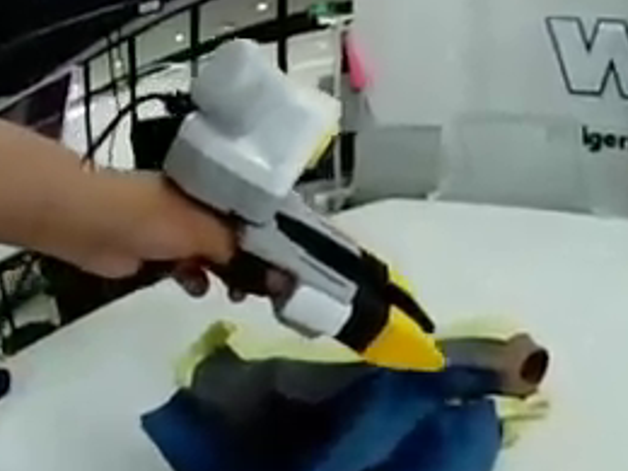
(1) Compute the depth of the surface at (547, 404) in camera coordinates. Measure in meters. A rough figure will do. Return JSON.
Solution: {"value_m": 0.32}
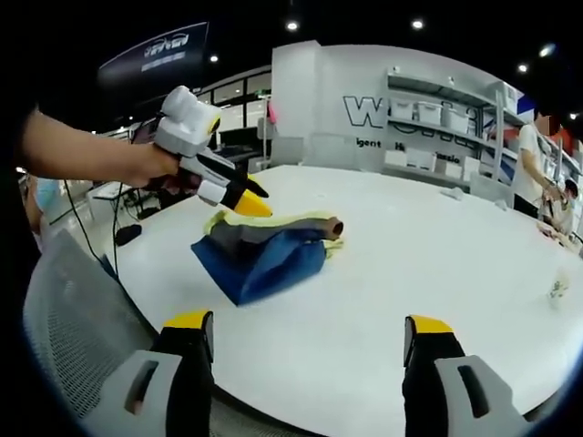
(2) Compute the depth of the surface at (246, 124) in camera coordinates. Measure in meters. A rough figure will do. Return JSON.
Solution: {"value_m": 3.72}
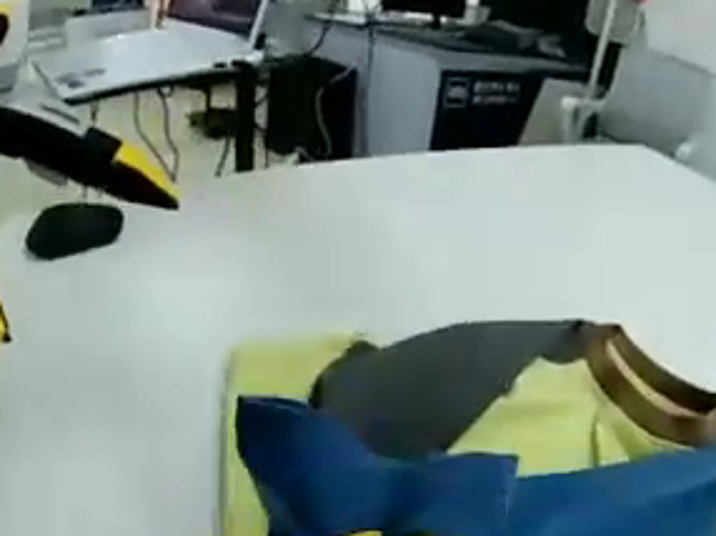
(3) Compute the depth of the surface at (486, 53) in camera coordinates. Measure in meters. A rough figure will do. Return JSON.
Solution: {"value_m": 2.19}
